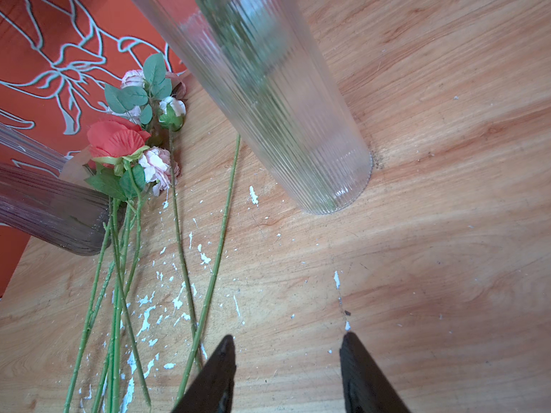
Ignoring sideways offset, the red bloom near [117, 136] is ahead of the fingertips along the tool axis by 29.4 centimeters.
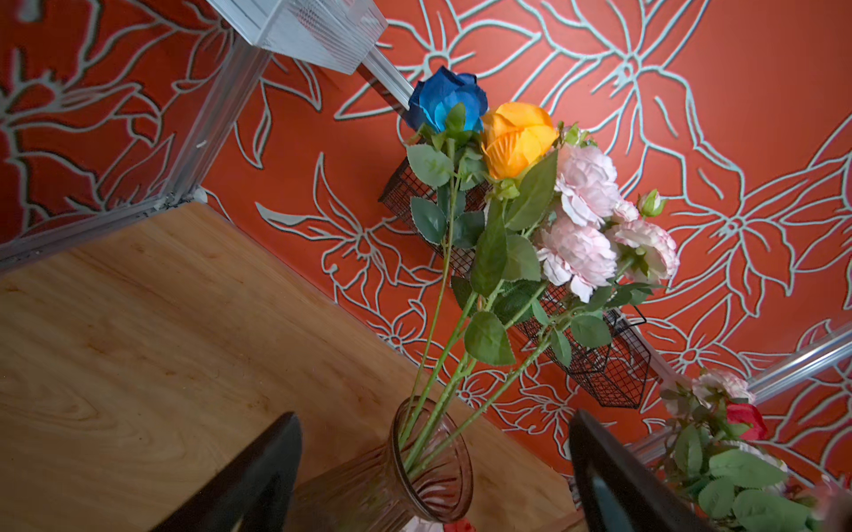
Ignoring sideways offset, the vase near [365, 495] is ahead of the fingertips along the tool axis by 9.0 centimeters.
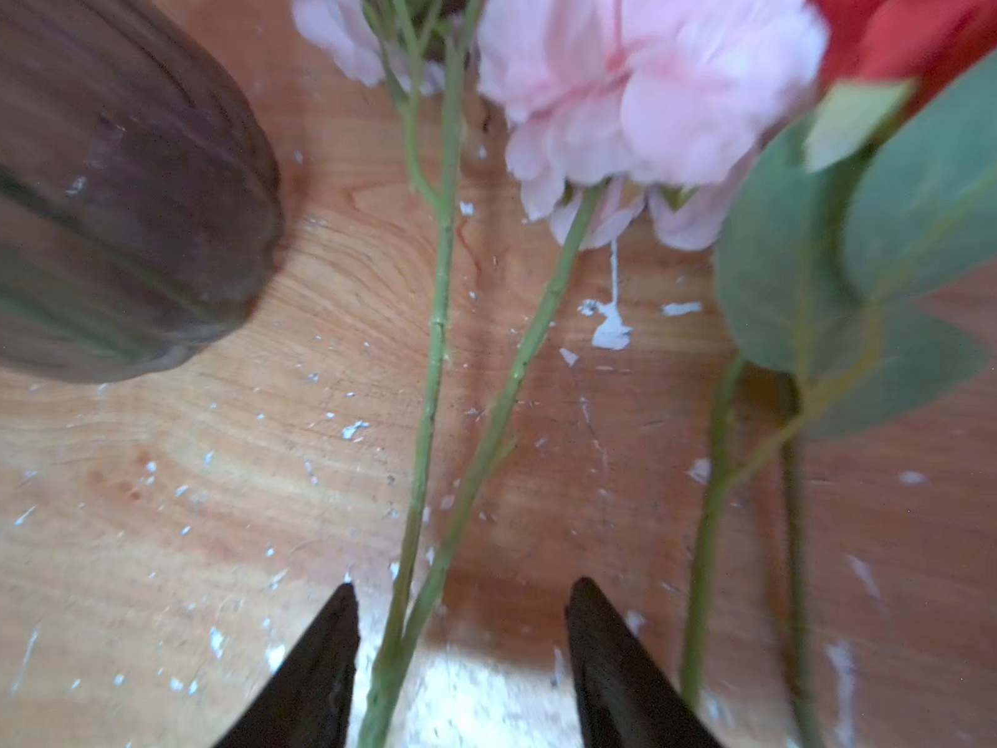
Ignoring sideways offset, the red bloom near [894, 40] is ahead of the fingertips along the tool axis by 3.5 centimeters.
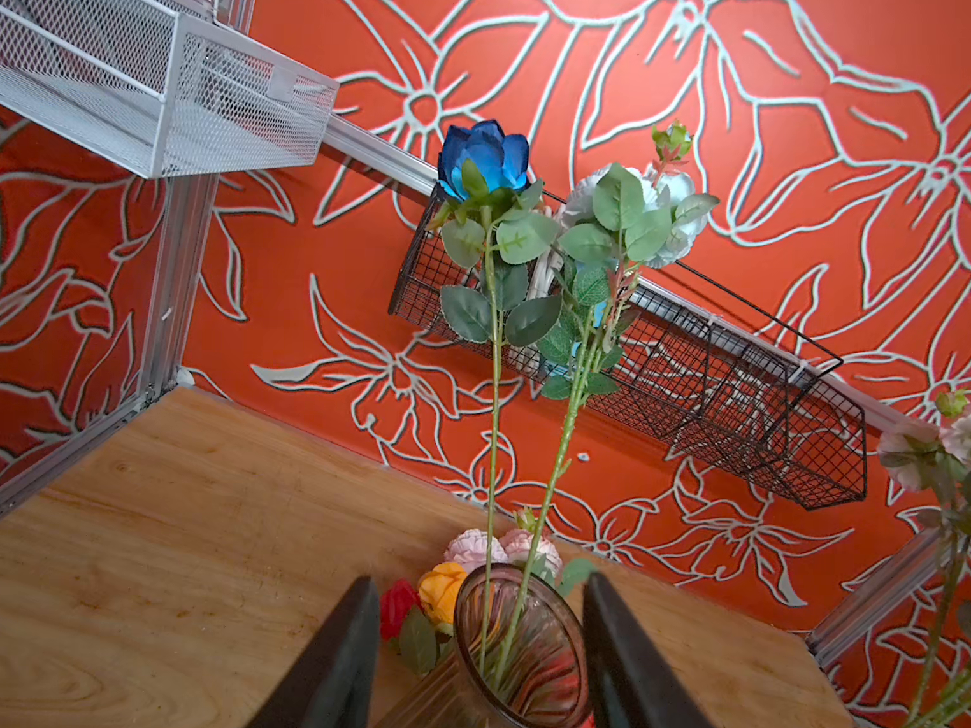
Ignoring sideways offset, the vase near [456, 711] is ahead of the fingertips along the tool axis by 8.3 centimeters.
